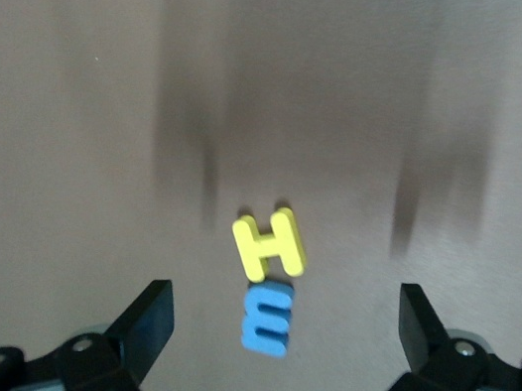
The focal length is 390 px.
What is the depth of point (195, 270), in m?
0.205
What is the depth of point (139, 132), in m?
0.197
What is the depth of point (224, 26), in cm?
17.8
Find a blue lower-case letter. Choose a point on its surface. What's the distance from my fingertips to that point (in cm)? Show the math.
Where the fingertips would meet: at (287, 302), depth ≈ 16.4 cm
Blue lower-case letter: at (267, 299), depth ≈ 19.1 cm
Forward = object depth - fingertip depth = 19.1 - 16.4 = 2.7 cm
Right of the fingertips ≈ -1.2 cm
Down from the fingertips ≈ 0.8 cm
Distance = √(forward² + right² + down²) = √(2.7² + (-1.2)² + 0.8²) = 3.1 cm
